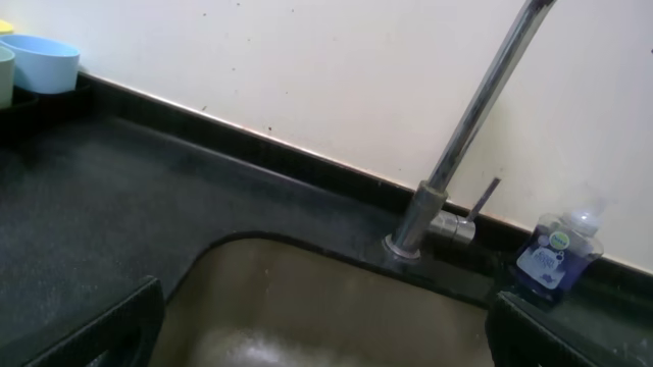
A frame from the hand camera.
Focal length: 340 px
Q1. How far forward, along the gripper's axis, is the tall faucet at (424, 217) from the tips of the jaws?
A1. 28 centimetres

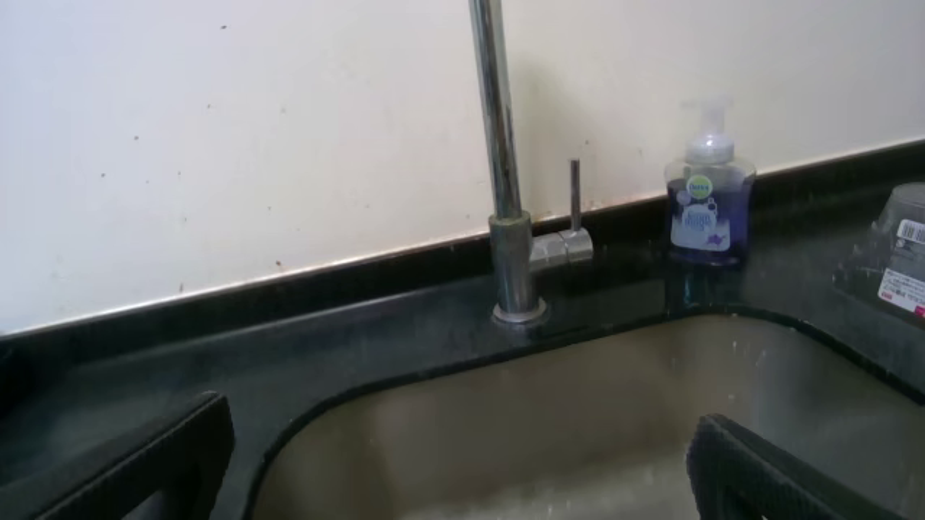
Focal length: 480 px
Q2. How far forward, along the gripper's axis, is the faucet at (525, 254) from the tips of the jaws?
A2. 31 centimetres

